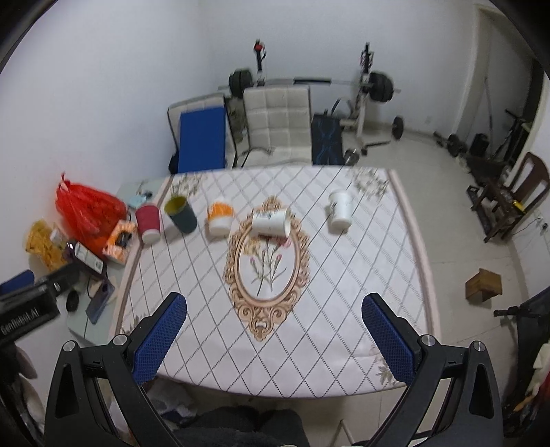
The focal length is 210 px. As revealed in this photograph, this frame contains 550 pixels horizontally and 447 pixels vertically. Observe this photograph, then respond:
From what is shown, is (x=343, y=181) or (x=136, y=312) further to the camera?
(x=343, y=181)

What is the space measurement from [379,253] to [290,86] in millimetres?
1063

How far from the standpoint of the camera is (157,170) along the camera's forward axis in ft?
3.724

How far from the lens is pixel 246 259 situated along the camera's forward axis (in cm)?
55.0

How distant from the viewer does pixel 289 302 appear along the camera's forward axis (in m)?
0.475

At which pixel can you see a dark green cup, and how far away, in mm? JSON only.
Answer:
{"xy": [180, 214], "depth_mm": 544}

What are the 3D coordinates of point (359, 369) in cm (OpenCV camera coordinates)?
(18.9, 29.8, 36.5)

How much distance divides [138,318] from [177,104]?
4.215ft

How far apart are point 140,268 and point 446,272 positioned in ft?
5.829

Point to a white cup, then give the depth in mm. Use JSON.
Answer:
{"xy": [270, 224], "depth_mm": 537}

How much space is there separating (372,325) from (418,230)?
59.5 centimetres

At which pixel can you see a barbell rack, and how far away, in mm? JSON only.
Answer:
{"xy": [364, 86], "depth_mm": 1532}

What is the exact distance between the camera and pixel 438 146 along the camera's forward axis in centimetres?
203.7

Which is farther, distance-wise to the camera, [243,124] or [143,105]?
[243,124]

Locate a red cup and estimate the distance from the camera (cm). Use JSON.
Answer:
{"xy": [148, 224], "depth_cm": 57.8}

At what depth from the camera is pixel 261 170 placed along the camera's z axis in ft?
2.443

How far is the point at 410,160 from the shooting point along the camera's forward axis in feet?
6.091

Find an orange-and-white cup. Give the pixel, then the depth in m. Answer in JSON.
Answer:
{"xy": [220, 218], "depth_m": 0.555}

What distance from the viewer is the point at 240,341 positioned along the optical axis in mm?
431

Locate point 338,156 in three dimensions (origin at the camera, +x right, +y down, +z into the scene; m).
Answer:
(0.554, -0.646, 1.667)

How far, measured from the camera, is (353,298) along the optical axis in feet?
1.515

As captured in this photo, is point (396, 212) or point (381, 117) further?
point (381, 117)
